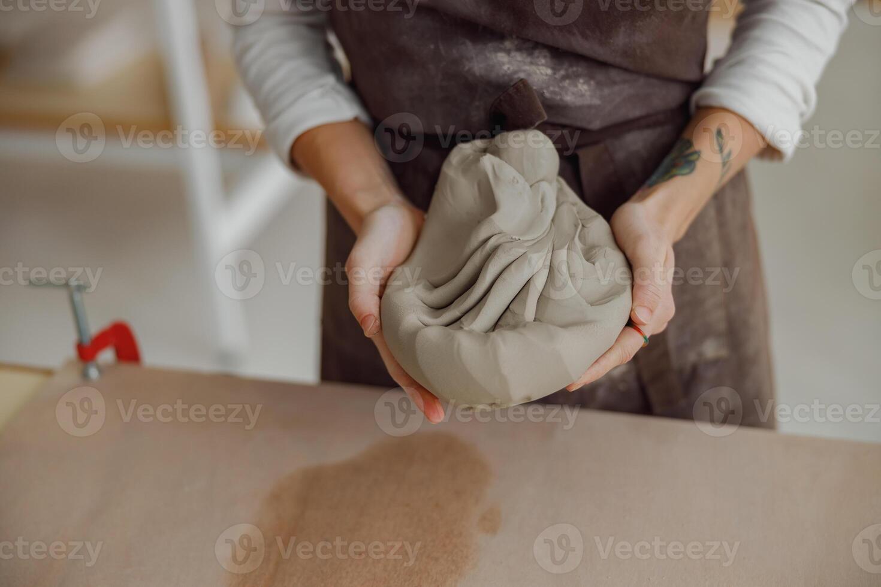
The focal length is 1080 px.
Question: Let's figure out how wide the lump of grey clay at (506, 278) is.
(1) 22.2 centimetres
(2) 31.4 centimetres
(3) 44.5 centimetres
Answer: 1

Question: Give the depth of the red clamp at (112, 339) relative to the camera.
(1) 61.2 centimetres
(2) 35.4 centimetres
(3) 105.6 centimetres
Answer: 3

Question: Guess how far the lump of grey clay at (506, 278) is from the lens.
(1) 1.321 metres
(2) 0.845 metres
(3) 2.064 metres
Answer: 2

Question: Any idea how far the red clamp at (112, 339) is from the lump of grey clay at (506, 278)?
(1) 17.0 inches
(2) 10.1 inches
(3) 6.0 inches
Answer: 1

